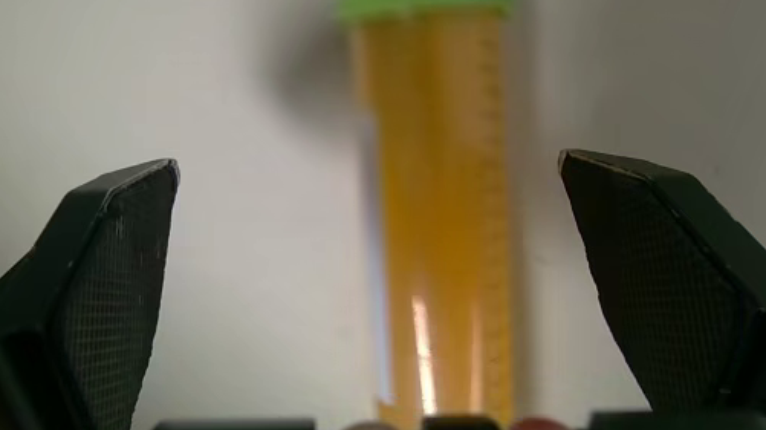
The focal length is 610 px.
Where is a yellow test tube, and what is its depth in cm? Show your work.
Location: (424, 9)
Opposite edges: (367, 190), (505, 181)
Apparent size = sqrt((505 - 367)^2 + (190 - 181)^2) = 138 px
Real size ≈ 2.6 cm
Depth = focal length * real size / apparent size = 610 * 2.6 / 138 = 11.5 cm
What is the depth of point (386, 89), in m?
0.110
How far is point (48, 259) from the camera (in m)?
0.068
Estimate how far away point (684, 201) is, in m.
0.075
